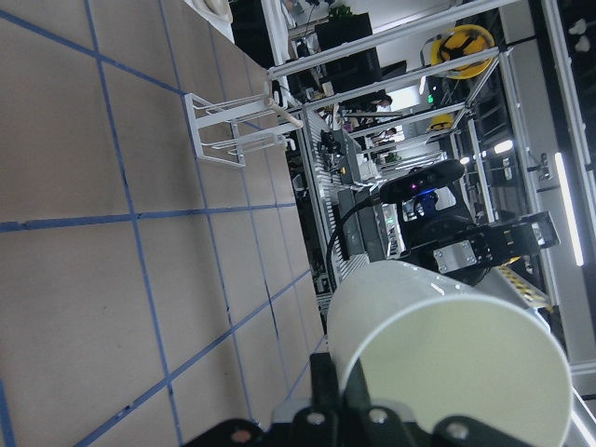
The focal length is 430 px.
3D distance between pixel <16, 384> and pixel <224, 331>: 54 cm.
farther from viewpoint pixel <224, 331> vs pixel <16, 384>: Pixel <224, 331>.
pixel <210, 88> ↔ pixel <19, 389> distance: 89 cm.
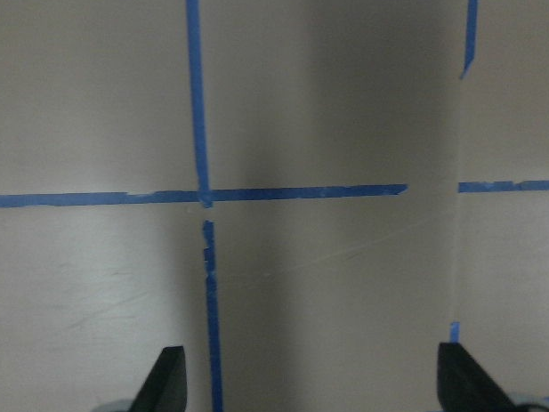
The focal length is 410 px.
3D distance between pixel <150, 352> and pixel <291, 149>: 23 cm.
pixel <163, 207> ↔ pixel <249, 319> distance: 13 cm.
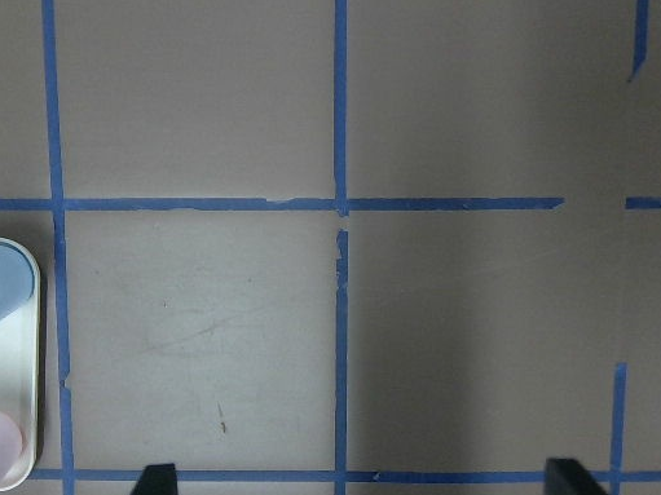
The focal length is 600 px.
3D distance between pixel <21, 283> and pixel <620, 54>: 52 cm.
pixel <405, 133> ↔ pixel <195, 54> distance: 18 cm.
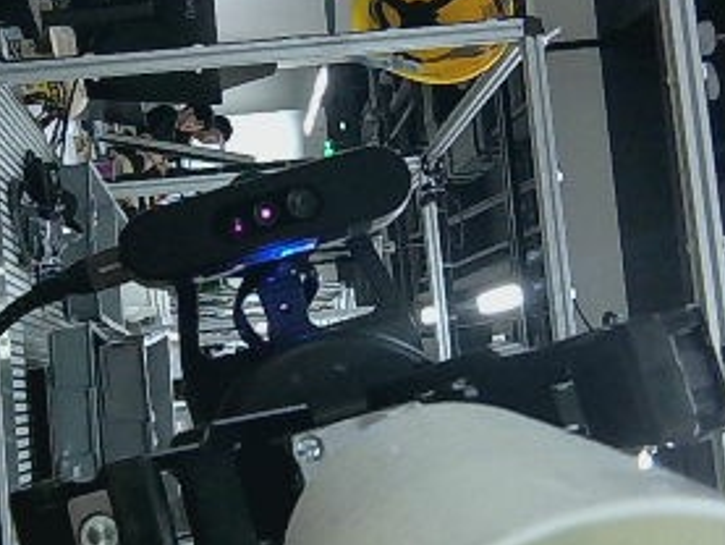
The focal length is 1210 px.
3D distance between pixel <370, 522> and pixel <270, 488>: 13 cm.
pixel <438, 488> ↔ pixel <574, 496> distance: 2 cm.
